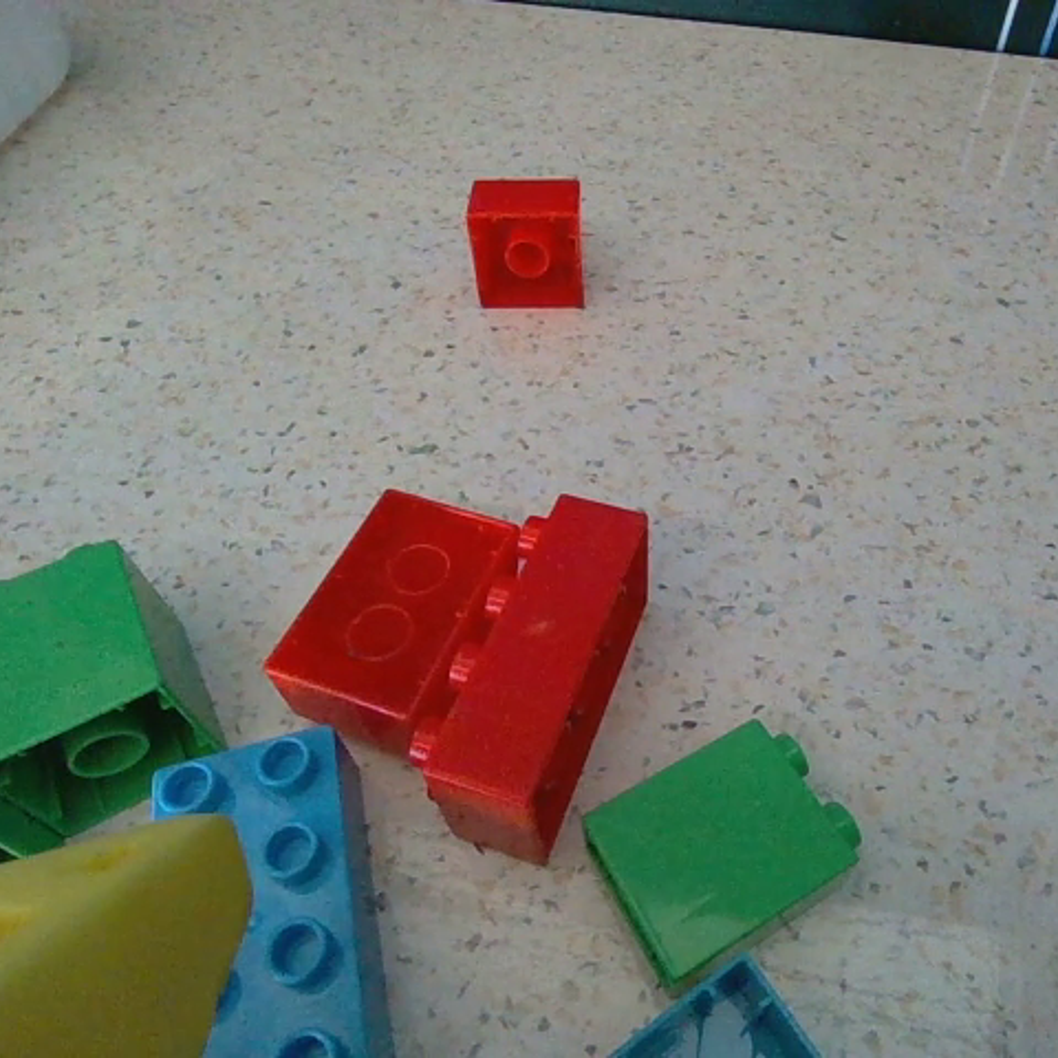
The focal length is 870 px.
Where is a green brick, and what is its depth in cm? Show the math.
Location: (724, 843)
Edge pixels: (621, 908), (814, 797)
Apparent size = √((814 − 621)² + (908 − 797)²) = 223 px
Actual size ≈ 3.9 cm
Distance = focal length × actual size / apparent size = 870 × 3.9 / 223 = 15.2 cm
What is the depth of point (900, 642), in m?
0.193
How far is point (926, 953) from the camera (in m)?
0.154
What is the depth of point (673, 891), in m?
0.145
